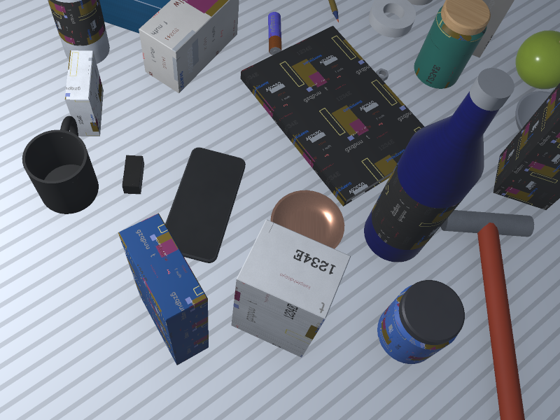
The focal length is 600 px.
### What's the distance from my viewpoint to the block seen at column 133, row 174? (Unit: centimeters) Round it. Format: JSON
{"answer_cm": 73}

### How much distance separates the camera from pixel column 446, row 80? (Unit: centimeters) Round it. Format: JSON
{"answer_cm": 83}

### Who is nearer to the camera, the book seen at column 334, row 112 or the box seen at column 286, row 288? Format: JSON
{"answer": "box"}

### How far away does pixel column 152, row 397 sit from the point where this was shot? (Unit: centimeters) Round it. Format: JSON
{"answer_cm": 64}

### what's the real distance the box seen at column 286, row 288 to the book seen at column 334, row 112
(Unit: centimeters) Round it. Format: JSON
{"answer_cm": 34}

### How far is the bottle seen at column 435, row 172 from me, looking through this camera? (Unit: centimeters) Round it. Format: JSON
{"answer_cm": 56}

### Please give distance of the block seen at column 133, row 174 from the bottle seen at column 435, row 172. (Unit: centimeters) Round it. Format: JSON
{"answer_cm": 36}

